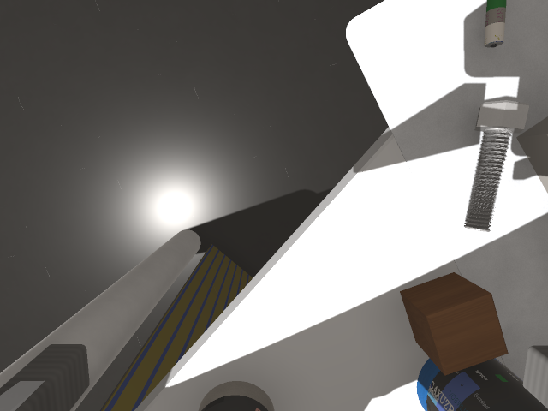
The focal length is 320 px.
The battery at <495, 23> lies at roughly 20.2 cm from the camera.
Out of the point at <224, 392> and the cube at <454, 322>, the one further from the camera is the point at <224, 392>.
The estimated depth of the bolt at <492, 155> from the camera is 20.5 cm.
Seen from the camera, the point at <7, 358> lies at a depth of 111.5 cm.
